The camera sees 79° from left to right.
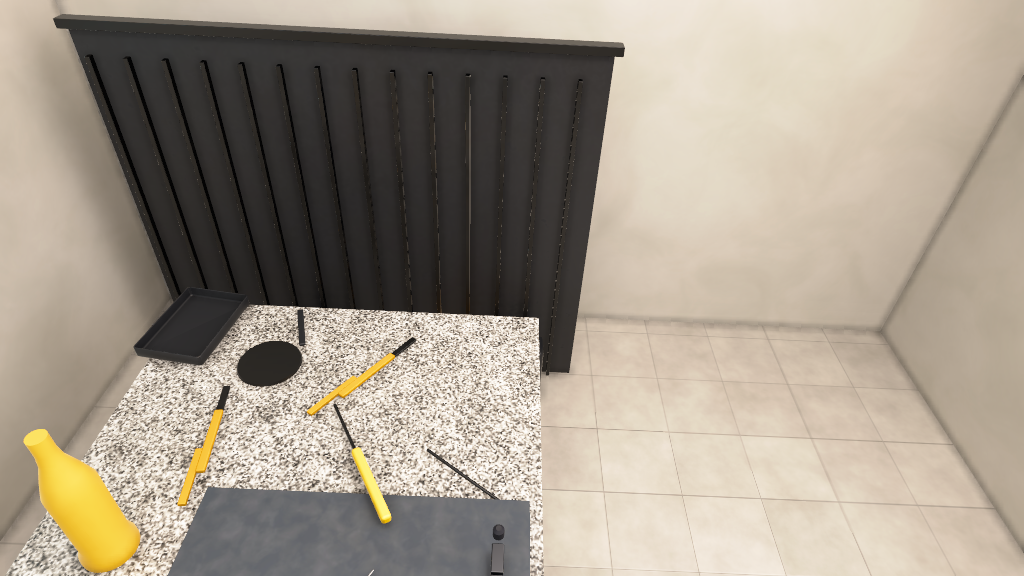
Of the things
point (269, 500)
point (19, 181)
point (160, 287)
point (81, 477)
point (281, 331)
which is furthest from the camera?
point (160, 287)

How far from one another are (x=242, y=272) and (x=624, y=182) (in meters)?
1.622

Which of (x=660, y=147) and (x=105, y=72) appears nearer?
(x=105, y=72)

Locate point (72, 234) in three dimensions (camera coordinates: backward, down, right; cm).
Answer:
(-240.3, -20.6, -168.9)

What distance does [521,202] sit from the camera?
2.292 m

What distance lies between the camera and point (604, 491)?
2.374 metres

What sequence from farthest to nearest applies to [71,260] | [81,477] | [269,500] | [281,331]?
[71,260], [281,331], [269,500], [81,477]

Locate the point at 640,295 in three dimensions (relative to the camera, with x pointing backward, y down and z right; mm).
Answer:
(-3056, 37, 628)

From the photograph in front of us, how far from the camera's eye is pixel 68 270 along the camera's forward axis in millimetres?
2390

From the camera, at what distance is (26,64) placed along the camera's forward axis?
213.8 centimetres

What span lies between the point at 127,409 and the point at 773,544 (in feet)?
6.930

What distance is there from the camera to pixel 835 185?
2659 millimetres

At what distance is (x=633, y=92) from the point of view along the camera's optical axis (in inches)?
95.44

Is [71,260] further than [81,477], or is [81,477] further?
[71,260]

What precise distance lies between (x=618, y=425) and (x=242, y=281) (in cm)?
166.2

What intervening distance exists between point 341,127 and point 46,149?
1103mm

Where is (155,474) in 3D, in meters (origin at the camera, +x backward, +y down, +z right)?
(-1.468, 0.438, -0.837)

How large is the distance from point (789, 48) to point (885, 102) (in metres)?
0.472

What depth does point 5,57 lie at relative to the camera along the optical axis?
2049 mm

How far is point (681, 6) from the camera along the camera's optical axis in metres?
2.226

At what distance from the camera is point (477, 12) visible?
7.389ft

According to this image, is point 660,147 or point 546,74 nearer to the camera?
point 546,74

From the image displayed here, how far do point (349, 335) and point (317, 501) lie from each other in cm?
56.4
